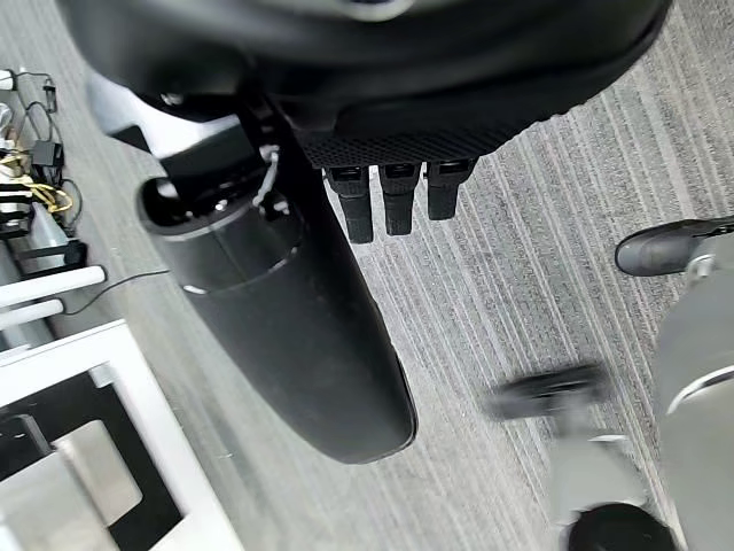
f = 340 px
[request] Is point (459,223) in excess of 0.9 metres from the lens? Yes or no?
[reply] No
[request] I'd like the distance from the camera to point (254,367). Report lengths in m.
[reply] 0.074
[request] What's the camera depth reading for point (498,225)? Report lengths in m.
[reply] 0.614
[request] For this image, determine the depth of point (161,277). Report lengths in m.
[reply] 1.074
